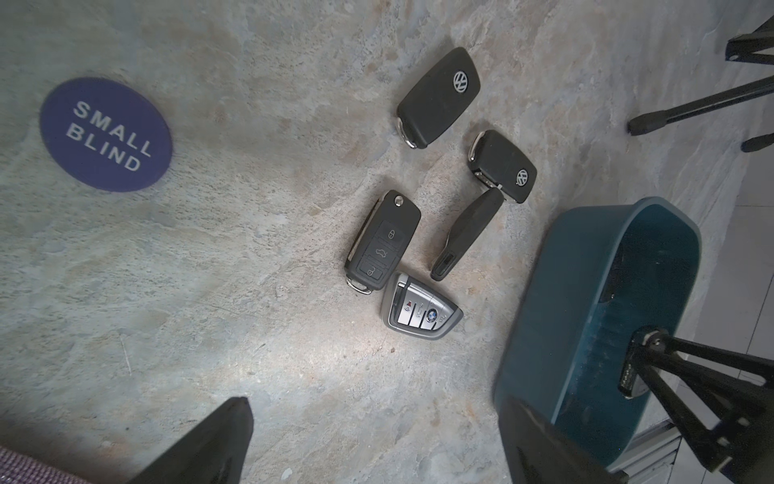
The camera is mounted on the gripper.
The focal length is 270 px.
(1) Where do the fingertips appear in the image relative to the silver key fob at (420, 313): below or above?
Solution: below
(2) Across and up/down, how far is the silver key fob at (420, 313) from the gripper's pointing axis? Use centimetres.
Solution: 3.3 centimetres to the right; 4.4 centimetres down
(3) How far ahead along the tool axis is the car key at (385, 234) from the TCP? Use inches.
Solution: 4.0 inches
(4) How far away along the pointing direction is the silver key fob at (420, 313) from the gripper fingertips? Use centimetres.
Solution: 10.2 centimetres
